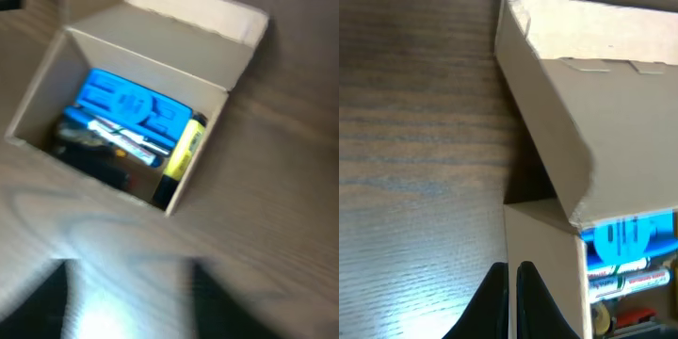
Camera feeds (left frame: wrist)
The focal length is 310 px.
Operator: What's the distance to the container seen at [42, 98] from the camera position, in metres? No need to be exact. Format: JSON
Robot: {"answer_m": 0.33}
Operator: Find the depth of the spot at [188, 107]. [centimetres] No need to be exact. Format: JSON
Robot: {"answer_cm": 38}
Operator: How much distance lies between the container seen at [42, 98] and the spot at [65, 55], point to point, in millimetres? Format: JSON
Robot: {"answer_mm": 56}
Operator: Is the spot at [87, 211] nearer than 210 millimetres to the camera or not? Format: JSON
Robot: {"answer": false}
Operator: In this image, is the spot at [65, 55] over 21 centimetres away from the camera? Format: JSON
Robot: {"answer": true}
